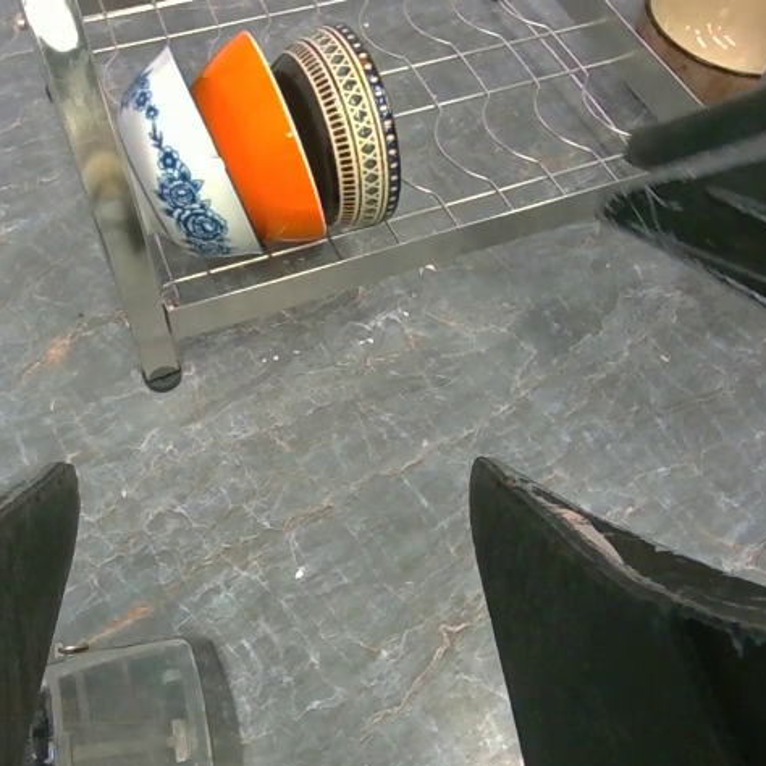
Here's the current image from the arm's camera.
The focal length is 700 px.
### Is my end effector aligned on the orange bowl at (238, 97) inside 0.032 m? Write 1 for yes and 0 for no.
0

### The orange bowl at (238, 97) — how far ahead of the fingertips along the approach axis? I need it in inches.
About 9.6 in.

